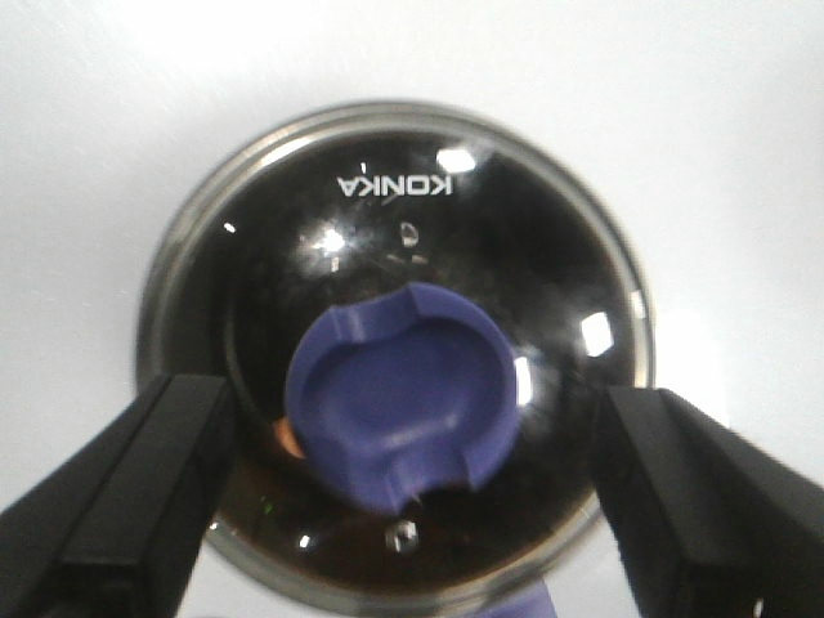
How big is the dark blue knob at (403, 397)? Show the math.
True span ≈ 6.1 cm
Endpoints: (296, 431), (513, 363)
Span in the image = √((513 − 296)² + (431 − 363)²) = 227 px
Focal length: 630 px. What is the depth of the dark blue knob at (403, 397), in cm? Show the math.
Distance = focal length × true span / span in the image = 630 × 6.1 / 227 = 16.9 cm
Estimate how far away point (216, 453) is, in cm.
9.7
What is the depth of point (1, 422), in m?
0.301
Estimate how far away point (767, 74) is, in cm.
30.9
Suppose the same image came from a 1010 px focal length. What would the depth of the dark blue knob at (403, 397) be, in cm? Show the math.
Distance = focal length × true span / span in the image = 1010 × 6.1 / 227 = 27.1 cm
